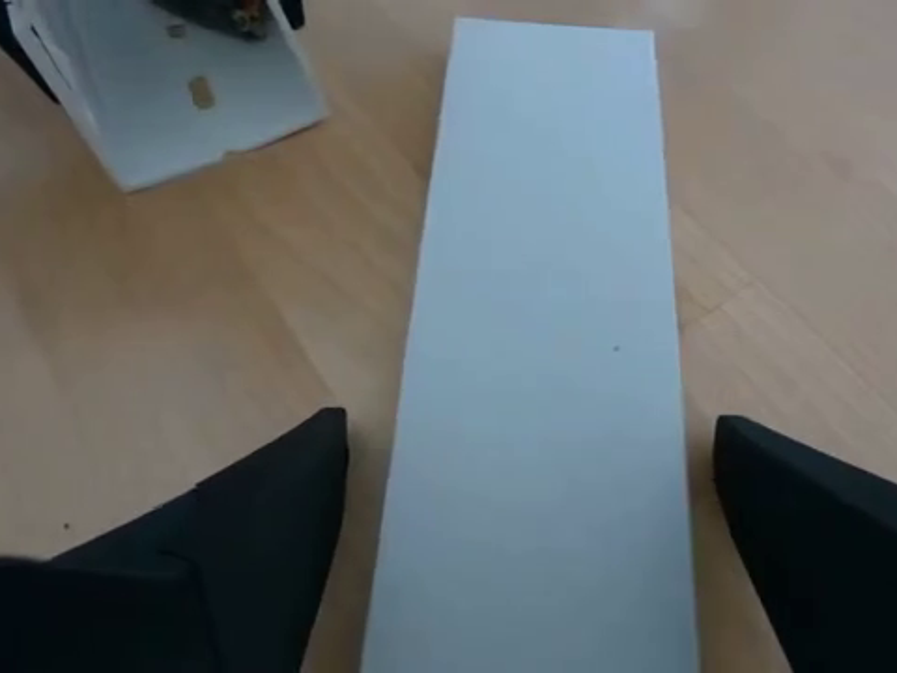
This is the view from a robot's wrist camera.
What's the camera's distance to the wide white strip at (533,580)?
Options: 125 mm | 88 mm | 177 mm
88 mm
